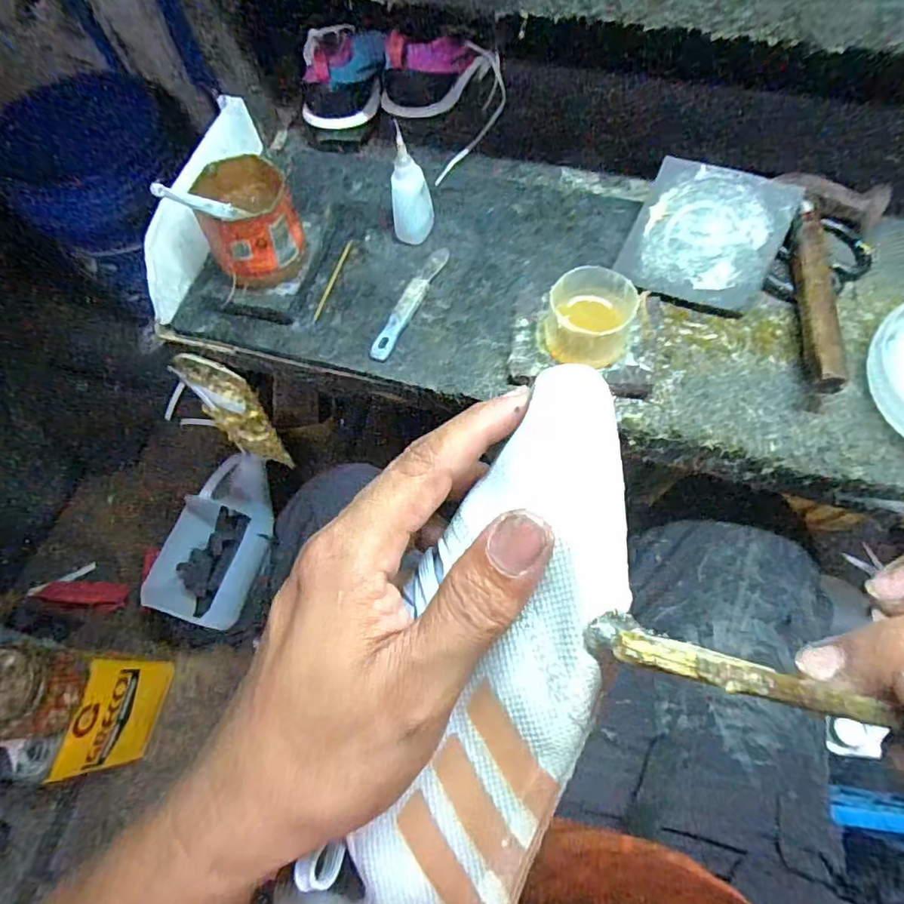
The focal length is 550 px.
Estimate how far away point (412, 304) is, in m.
0.490
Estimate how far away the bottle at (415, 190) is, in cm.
48.9
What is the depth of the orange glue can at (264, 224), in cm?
48.2
